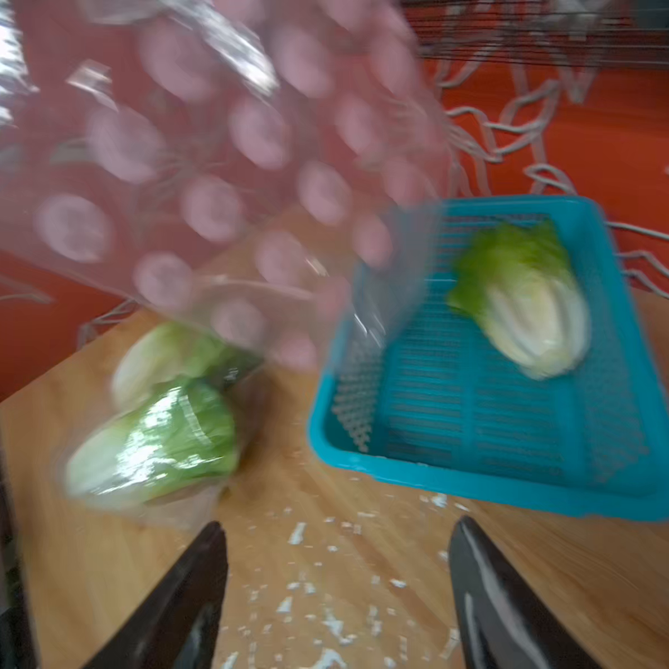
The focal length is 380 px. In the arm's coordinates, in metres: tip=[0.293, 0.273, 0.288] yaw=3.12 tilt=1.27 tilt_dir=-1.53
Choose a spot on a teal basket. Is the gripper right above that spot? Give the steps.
Teal basket: at (432, 416)
Spot straight below the gripper: below the image
Gap right in the image: about 0.049 m
Gap up in the image: about 0.200 m
Image right, in the arm's axes = (cos(yaw), sin(yaw)) = (cos(3.12), sin(3.12)) = (-1.000, 0.022)
Image up, in the arm's axes = (-sin(yaw), cos(yaw)) = (-0.022, -1.000)
Move = gap right * image right + gap up * image up = 0.049 * (-1.000, 0.022) + 0.200 * (-0.022, -1.000) = (-0.053, -0.199) m
New position = tip + move = (0.293, 0.273) + (-0.053, -0.199) = (0.240, 0.074) m
Distance to move = sqrt((-0.053)^2 + (-0.199)^2) = 0.206 m
Lined up (within 0.02 m)? 0.206 >= 0.02, so no
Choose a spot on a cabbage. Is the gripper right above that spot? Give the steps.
Cabbage: at (514, 291)
Spot straight below the gripper: below the image
Gap right in the image: about 0.149 m
Gap up in the image: about 0.278 m
Image right, in the arm's axes = (cos(yaw), sin(yaw)) = (cos(3.12), sin(3.12)) = (-1.000, 0.022)
Image up, in the arm's axes = (-sin(yaw), cos(yaw)) = (-0.022, -1.000)
Move = gap right * image right + gap up * image up = 0.149 * (-1.000, 0.022) + 0.278 * (-0.022, -1.000) = (-0.155, -0.275) m
New position = tip + move = (0.293, 0.273) + (-0.155, -0.275) = (0.138, -0.002) m
Distance to move = sqrt((-0.155)^2 + (-0.275)^2) = 0.316 m
Lined up (within 0.02 m)? 0.316 >= 0.02, so no
